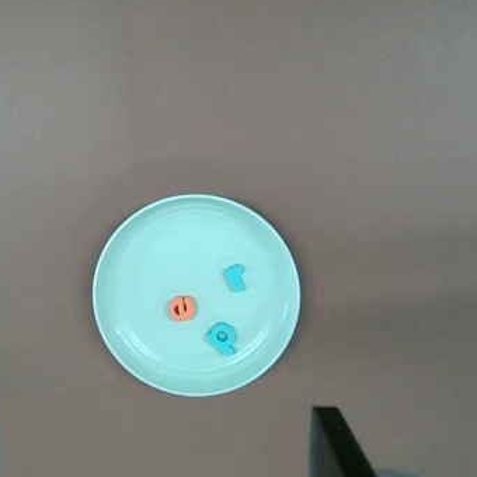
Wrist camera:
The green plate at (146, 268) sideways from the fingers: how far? left: 0.032m
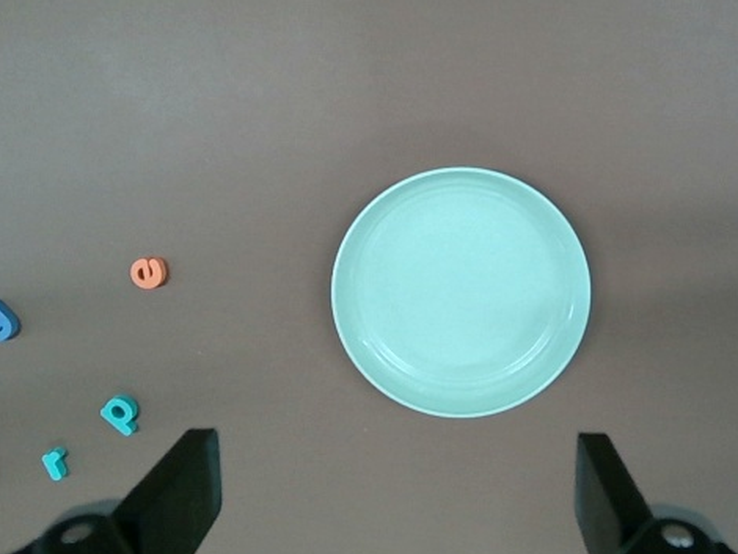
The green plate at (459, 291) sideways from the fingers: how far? right: 0.026m
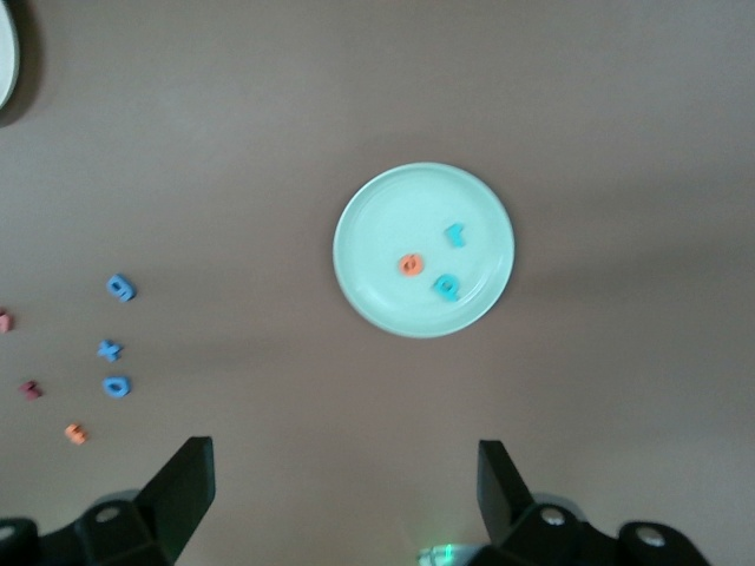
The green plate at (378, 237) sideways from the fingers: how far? right: 0.012m
